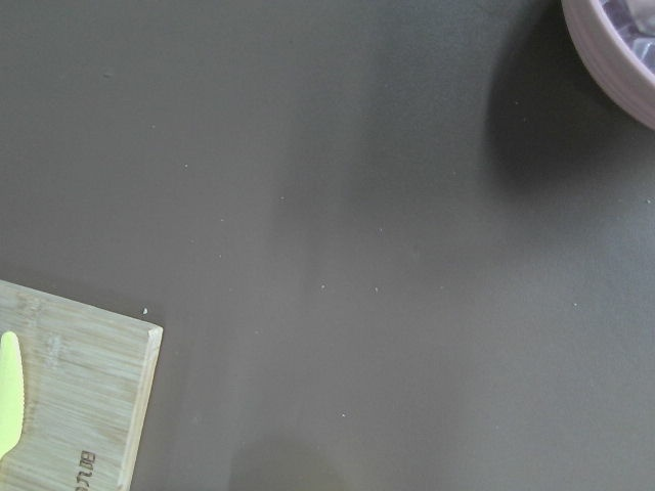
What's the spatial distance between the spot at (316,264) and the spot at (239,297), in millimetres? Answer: 54 mm
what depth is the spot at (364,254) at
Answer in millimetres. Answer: 288 mm
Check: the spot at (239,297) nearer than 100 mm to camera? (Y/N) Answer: N
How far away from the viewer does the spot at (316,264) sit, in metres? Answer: 0.293 m
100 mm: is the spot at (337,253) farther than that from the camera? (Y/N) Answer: Y
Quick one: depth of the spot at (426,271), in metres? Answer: 0.282 m
